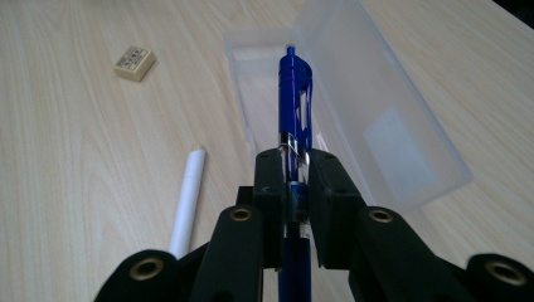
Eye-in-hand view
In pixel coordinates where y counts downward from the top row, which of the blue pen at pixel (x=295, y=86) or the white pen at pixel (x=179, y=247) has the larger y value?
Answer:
the white pen
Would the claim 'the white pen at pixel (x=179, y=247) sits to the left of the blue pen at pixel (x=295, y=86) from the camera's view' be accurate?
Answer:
yes
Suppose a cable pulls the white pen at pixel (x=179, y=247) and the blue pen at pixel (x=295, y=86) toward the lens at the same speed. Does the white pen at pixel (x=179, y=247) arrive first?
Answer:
no
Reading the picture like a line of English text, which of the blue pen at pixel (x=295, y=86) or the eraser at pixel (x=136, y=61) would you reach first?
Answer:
the eraser
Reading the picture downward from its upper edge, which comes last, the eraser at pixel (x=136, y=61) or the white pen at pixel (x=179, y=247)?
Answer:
the white pen
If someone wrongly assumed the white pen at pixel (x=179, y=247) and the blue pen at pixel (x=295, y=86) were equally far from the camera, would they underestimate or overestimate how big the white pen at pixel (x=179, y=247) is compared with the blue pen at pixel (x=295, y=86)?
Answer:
underestimate
